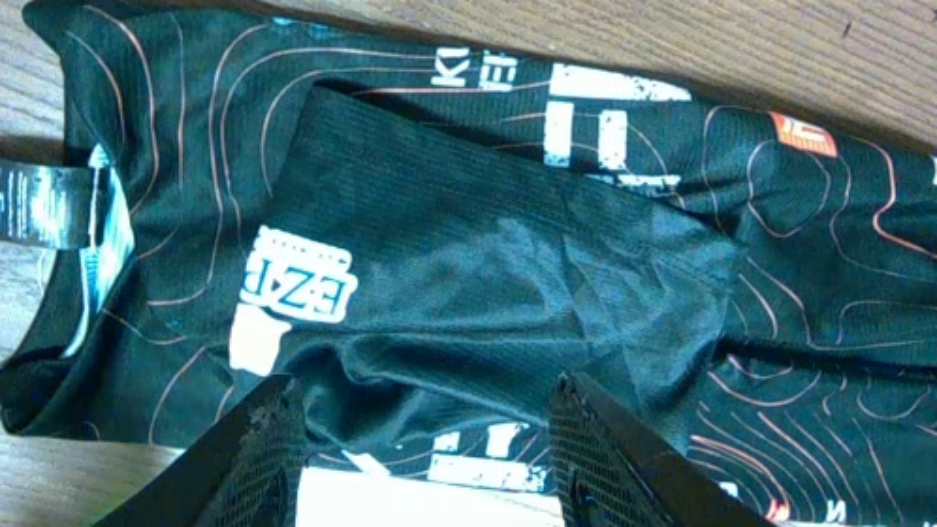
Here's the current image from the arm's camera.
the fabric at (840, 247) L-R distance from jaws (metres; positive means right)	0.17
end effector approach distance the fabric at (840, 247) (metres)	0.14
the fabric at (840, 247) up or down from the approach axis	down
